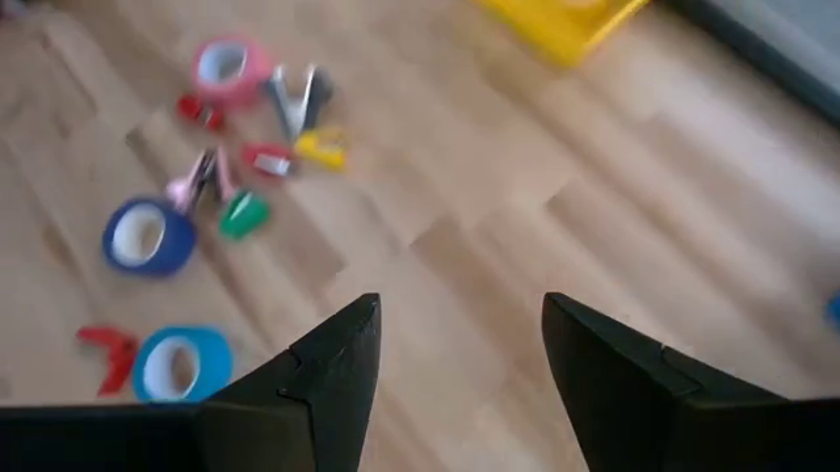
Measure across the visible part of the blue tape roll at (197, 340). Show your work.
Real size ≈ 6.6 cm
Edges: (134, 364), (231, 364)
Size in pixels = 231 - 134 = 97 px
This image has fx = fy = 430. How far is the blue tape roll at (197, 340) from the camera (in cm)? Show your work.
Depth = focal length * real size / size in pixels = 430 * 6.6 / 97 = 29.3 cm
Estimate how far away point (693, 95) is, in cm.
31.6
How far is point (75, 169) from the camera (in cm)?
37.4
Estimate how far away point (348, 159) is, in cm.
34.1
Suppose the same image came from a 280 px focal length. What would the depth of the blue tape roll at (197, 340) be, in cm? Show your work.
Depth = focal length * real size / size in pixels = 280 * 6.6 / 97 = 19.1 cm
